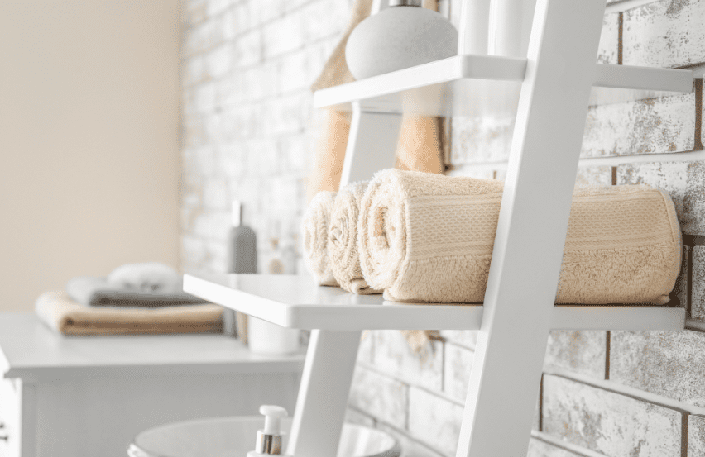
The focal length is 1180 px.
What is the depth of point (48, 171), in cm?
266.3
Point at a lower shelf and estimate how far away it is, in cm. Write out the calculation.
Location: (395, 316)
Edge pixels: (184, 287), (684, 324)
Span in pixels = √((684 - 184)² + (324 - 287)²) = 501 px
True span ≈ 45.5 cm
Distance = focal length × true span / span in pixels = 1180 × 45.5 / 501 = 107.2 cm
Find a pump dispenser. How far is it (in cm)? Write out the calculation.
Location: (269, 432)
Edge pixels: (264, 454), (275, 406)
Span in pixels = √((275 - 264)² + (454 - 406)²) = 49 px
True span ≈ 5.4 cm
Distance = focal length × true span / span in pixels = 1180 × 5.4 / 49 = 130.0 cm
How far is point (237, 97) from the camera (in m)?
2.362
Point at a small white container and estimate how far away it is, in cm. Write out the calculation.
Location: (270, 338)
Edge pixels: (247, 331), (298, 345)
Span in pixels = √((298 - 247)² + (345 - 331)²) = 53 px
True span ≈ 8.1 cm
Distance = focal length × true span / span in pixels = 1180 × 8.1 / 53 = 180.3 cm
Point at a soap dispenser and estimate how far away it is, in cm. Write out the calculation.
Location: (239, 264)
Edge pixels: (234, 335), (241, 203)
Span in pixels = √((241 - 234)² + (335 - 203)²) = 132 px
True span ≈ 22.1 cm
Distance = focal length × true span / span in pixels = 1180 × 22.1 / 132 = 197.6 cm
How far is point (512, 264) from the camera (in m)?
1.046
